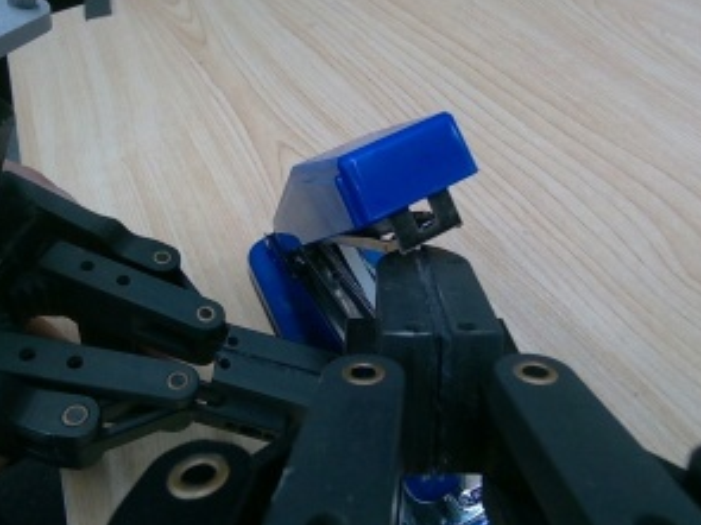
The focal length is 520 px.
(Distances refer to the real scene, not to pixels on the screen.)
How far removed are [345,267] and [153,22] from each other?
0.322m

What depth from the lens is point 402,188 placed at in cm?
8.9

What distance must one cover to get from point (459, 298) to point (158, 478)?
53 millimetres

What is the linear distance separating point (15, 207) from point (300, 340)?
0.092 m

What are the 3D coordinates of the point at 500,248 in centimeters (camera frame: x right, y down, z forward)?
(6.1, -0.6, 20.8)

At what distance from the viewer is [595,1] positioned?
329 mm

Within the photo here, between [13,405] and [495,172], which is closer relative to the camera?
[13,405]

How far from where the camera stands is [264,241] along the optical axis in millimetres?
211

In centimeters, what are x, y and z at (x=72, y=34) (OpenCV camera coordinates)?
(-20.9, -17.3, 39.5)

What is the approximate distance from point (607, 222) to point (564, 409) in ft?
0.560

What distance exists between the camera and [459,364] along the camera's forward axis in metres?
0.077

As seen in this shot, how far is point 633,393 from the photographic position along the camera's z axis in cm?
16.2

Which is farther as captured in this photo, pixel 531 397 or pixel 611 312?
pixel 611 312

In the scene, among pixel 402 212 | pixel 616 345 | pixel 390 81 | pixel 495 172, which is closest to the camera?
pixel 402 212

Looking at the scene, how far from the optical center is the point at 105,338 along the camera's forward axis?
15.1 centimetres

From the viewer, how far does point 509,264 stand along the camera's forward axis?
202 millimetres

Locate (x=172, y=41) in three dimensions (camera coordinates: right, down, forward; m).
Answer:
(-0.125, -0.156, 0.367)

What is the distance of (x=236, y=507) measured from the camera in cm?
5.2

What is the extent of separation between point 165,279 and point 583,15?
12.19 inches

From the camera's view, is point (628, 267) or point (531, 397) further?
point (628, 267)

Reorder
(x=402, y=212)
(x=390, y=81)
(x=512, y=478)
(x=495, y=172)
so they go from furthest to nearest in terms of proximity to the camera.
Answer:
(x=390, y=81)
(x=495, y=172)
(x=402, y=212)
(x=512, y=478)

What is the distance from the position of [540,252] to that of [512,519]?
0.154m

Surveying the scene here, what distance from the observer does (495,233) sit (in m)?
0.213
